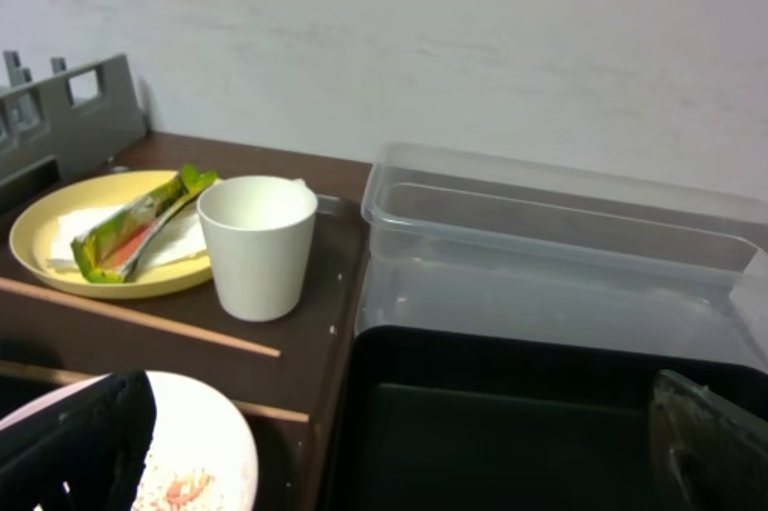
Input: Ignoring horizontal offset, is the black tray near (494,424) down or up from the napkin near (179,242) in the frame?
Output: Down.
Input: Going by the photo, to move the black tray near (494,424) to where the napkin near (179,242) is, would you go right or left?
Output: Left.
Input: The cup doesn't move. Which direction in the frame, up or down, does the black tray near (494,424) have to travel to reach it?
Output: Up.
